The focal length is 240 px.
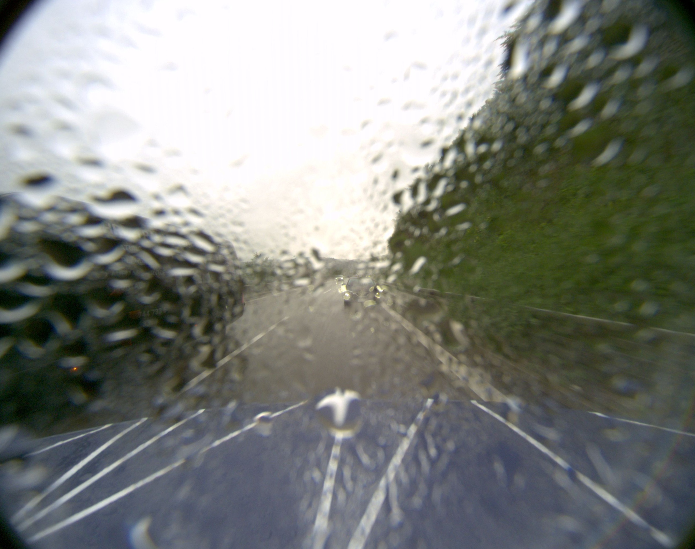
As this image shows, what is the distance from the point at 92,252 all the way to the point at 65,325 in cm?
92

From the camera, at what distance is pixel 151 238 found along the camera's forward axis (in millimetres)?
4034

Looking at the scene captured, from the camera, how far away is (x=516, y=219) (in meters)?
13.3

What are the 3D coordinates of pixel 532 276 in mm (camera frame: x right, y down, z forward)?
(5259, -18, 7009)

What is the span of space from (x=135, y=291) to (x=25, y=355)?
1389 millimetres

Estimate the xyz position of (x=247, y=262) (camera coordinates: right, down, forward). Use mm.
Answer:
(-20601, -3027, 49477)

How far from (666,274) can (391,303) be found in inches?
415

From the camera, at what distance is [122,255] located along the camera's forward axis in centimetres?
344

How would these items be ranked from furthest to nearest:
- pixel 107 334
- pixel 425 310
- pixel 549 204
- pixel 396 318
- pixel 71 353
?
pixel 549 204, pixel 396 318, pixel 425 310, pixel 107 334, pixel 71 353

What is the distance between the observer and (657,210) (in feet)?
16.9

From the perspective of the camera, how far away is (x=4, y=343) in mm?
2136

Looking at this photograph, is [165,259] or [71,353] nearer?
[71,353]

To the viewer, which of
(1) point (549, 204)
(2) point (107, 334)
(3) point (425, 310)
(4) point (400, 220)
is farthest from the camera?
(4) point (400, 220)

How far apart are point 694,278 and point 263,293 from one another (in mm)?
20960

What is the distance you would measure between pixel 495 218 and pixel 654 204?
10.3 metres

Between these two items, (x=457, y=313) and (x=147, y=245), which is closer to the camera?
(x=147, y=245)

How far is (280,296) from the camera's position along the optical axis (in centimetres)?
1953

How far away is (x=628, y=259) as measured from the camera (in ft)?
12.2

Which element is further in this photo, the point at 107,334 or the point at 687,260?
the point at 687,260

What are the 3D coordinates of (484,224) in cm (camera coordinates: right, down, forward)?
(801, -310, 1440)

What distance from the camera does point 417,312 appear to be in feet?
31.1

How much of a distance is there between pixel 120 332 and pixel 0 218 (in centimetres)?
161

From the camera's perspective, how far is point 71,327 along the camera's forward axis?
265 cm
